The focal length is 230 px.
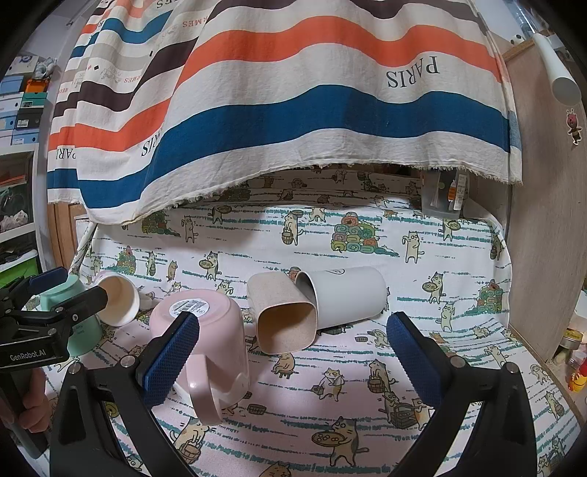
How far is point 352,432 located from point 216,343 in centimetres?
13.5

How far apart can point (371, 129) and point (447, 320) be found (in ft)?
1.099

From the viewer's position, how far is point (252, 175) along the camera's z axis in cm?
30.3

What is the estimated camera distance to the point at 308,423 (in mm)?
149

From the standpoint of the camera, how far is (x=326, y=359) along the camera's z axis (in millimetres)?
235

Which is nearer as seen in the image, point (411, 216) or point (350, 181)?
point (411, 216)

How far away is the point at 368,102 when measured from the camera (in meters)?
0.271

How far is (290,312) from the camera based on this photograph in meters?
0.301

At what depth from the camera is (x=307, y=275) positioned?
0.295m

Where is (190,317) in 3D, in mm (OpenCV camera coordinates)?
(-50, 34, 98)

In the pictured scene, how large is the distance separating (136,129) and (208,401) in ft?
1.652

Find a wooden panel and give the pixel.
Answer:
(543,220)

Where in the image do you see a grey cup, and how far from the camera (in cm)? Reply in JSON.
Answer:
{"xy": [349, 297], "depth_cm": 26.9}

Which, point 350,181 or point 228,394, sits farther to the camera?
point 350,181

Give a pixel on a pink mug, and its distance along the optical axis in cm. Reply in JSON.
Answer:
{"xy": [213, 338], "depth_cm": 14.5}

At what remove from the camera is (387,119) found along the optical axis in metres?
0.306

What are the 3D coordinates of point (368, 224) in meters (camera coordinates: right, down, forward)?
(0.117, -0.036, 0.336)

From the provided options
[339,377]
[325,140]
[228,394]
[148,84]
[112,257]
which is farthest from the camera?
[112,257]

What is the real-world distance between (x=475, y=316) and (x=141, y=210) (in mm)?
608

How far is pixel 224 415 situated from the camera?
0.152 meters

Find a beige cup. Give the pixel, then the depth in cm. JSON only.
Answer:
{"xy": [283, 316], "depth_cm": 30.0}
